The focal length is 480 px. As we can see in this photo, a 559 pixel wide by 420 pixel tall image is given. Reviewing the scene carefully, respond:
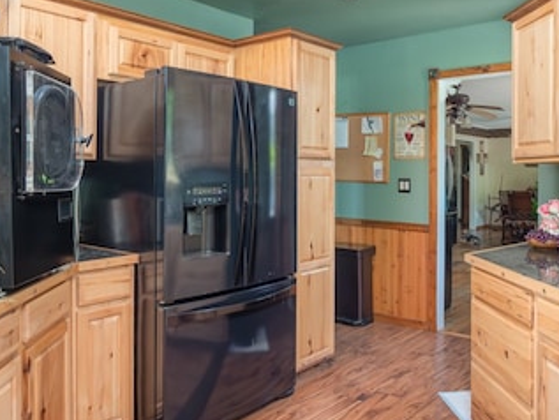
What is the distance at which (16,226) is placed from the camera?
1.58m

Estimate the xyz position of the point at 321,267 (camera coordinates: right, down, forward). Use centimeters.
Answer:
(29, 36, 316)

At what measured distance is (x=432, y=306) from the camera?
4024 millimetres

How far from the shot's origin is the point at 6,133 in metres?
1.53

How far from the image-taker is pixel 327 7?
11.5 ft

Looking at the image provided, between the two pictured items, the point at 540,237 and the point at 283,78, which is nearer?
the point at 540,237

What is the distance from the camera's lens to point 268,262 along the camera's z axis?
2.57 meters

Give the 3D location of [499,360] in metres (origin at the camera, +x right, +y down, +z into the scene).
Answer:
(0.95, 0.64, 2.02)

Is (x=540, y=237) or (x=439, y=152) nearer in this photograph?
(x=540, y=237)

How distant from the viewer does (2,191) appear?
5.06ft

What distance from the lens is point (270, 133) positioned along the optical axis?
8.37 feet

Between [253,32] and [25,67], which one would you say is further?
[253,32]

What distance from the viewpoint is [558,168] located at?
269cm

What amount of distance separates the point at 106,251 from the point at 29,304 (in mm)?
699

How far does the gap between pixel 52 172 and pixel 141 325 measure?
897 millimetres

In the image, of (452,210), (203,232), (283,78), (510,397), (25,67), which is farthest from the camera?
(452,210)

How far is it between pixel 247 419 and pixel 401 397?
890 millimetres

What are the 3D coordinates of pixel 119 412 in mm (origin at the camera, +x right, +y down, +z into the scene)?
(-717, 911, 2339)

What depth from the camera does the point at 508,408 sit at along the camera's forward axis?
1954 mm

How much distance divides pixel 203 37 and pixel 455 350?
2834mm

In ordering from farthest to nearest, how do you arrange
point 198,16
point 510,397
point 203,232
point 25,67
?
point 198,16 → point 203,232 → point 510,397 → point 25,67

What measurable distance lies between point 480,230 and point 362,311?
281 inches

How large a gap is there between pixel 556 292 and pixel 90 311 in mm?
1862
